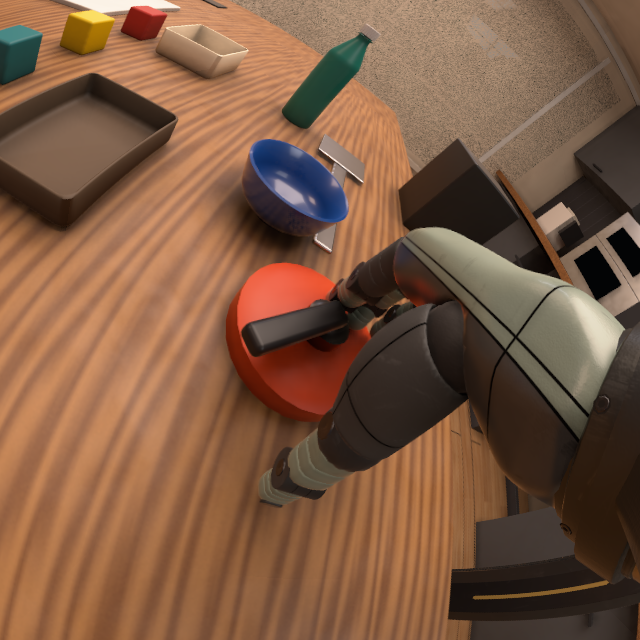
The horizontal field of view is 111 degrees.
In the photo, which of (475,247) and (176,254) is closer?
(475,247)

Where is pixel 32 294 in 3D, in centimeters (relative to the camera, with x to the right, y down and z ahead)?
(-16.7, -1.5, 14.1)

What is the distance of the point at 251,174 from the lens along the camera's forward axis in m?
0.25

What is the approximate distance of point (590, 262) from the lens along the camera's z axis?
1442 millimetres

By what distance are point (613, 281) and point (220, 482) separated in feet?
6.53

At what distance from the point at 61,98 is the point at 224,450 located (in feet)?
1.10

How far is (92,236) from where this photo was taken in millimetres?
182

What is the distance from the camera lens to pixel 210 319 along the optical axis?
21.5 cm

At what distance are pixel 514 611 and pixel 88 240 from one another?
0.81m

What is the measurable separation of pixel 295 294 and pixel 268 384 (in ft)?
0.24

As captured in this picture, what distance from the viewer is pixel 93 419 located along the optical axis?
139mm

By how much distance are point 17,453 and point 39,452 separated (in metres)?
0.01

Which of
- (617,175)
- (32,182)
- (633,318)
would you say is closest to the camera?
(32,182)

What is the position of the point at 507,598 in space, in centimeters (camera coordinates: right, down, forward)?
(35.7, 53.0, 39.6)

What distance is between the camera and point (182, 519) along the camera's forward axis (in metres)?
0.14

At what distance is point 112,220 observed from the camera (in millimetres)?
197

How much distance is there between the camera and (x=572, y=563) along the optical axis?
35.1cm

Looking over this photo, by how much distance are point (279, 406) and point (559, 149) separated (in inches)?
132.03

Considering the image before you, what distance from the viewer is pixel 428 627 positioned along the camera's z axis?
183 millimetres

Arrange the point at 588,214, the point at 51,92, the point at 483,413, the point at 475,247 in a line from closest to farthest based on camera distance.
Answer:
the point at 483,413, the point at 475,247, the point at 51,92, the point at 588,214

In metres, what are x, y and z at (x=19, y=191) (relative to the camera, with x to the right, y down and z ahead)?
(-0.198, -0.085, 0.141)

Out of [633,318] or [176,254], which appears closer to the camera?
[176,254]

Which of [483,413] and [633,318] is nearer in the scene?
[483,413]
